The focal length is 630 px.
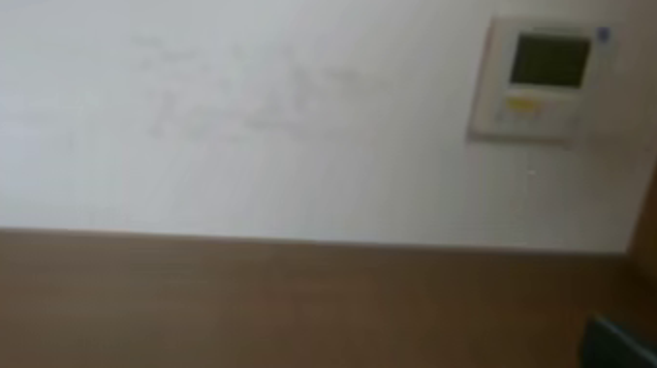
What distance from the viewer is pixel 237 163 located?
648 mm

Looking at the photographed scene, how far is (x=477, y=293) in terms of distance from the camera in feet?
2.164

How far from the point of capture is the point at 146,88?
0.593 metres

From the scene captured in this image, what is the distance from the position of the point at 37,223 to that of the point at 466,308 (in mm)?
436

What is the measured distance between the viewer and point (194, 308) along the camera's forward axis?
0.555m

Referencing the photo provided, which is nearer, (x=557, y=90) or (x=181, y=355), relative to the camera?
(x=181, y=355)

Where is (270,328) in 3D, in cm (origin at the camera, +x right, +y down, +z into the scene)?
(-5.2, 12.2, 54.7)

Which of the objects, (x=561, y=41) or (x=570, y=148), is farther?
(x=570, y=148)

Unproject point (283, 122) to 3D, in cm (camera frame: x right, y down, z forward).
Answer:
(-4.7, -6.3, 64.1)

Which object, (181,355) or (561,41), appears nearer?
(181,355)

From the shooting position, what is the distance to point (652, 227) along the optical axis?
778mm

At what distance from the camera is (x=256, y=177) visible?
659 mm

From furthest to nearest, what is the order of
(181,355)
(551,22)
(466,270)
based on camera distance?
1. (466,270)
2. (551,22)
3. (181,355)

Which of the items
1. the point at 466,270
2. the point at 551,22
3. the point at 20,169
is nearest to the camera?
the point at 20,169

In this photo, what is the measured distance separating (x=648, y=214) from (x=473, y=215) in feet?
0.682

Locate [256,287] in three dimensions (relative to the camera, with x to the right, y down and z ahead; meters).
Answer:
(-0.070, 0.097, 0.601)

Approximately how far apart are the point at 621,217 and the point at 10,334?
26.04 inches

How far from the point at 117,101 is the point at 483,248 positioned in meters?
0.441

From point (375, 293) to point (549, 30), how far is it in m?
0.317

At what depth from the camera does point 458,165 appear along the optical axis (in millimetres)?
705

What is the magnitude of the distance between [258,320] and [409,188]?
0.784 feet

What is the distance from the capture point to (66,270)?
1.881 ft

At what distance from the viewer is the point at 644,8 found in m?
0.673
